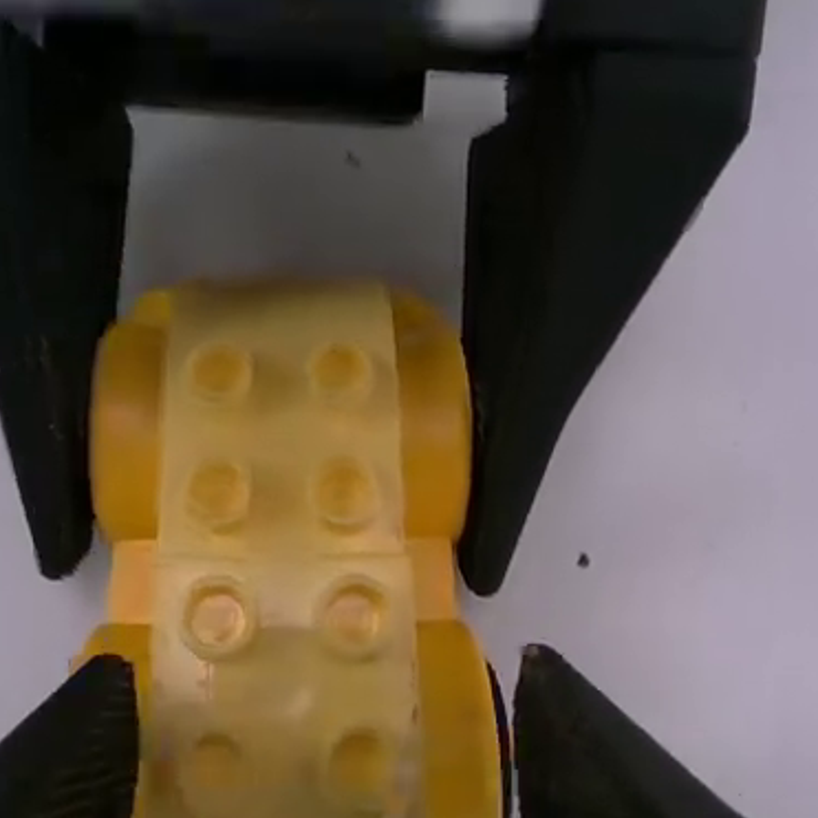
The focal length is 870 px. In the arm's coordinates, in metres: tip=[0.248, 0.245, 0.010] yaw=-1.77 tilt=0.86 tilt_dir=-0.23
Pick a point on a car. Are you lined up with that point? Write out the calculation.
Car: at (283, 506)
Spot straight below the gripper: (322, 702)
Offset right in the image: about -0.005 m
Offset up in the image: about 0.024 m
Image right, in the arm's axes = (cos(yaw), sin(yaw)) = (cos(-1.77), sin(-1.77)) = (-0.198, -0.980)
Image up, in the arm's axes = (-sin(yaw), cos(yaw)) = (0.980, -0.198)
Move = offset right * image right + offset up * image up = -0.005 * (-0.198, -0.980) + 0.024 * (0.980, -0.198) = (0.025, 0.000) m
Target = tip + move = (0.248, 0.245) + (0.025, 0.000) = (0.273, 0.245) m
Length of the move = sqrt(0.025^2 + 0.000^2) = 0.025 m
Lined up (within 0.02 m)? 0.025 >= 0.02, so no
